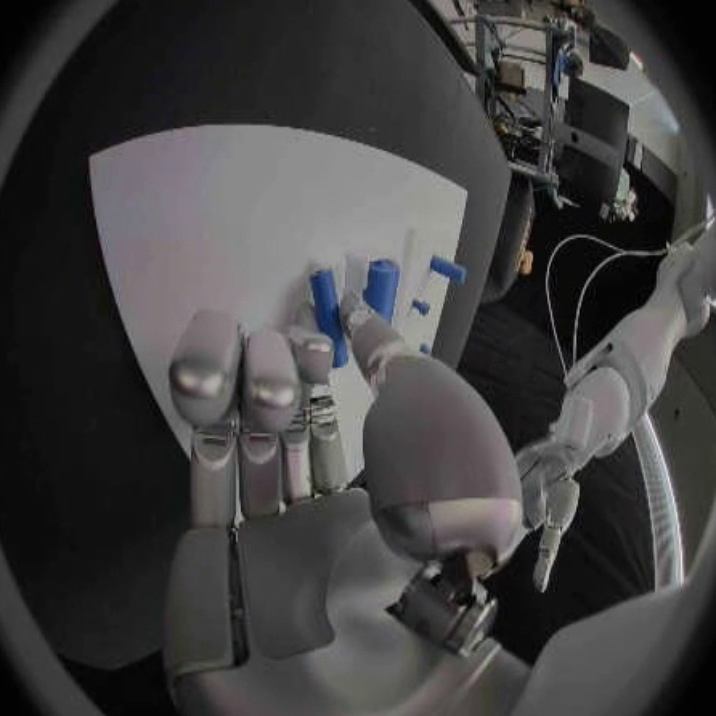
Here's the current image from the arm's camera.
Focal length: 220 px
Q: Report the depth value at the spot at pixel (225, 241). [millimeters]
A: About 89 millimeters from the camera.
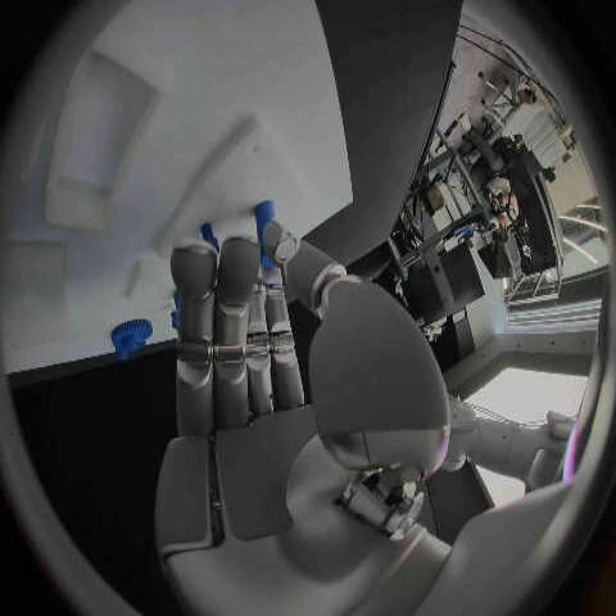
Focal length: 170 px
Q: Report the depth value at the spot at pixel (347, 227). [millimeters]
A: About 285 millimeters from the camera.
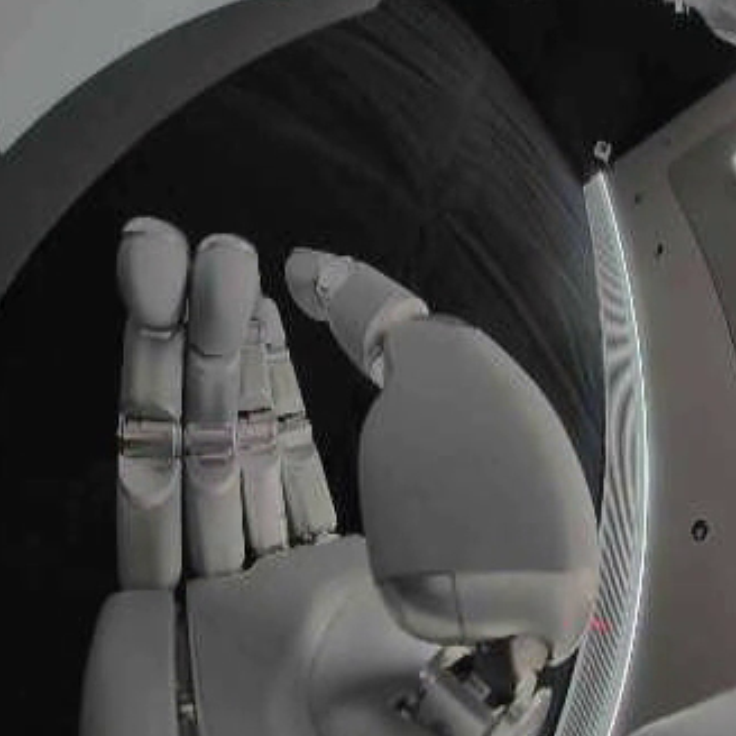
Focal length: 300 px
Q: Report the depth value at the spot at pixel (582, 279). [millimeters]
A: About 1695 millimeters from the camera.
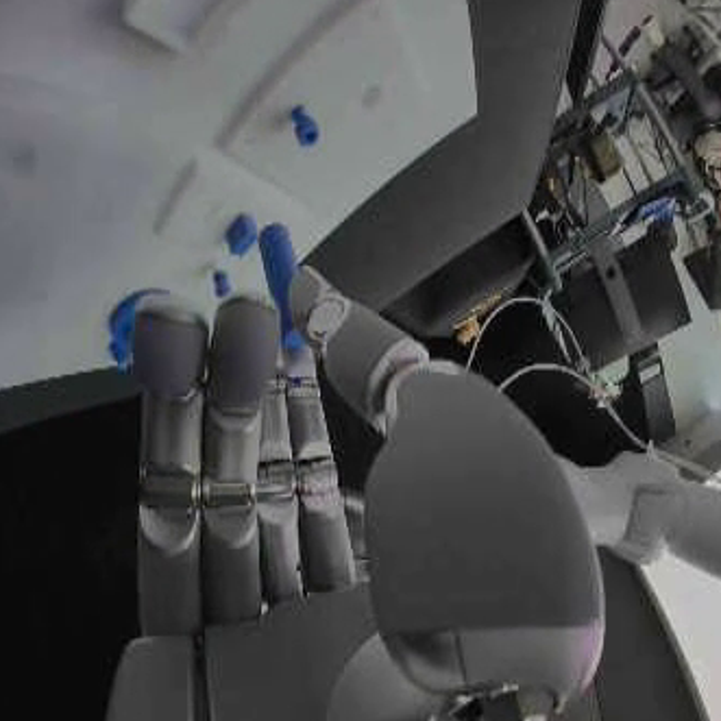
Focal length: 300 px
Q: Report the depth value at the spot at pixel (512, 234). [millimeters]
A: About 1132 millimeters from the camera.
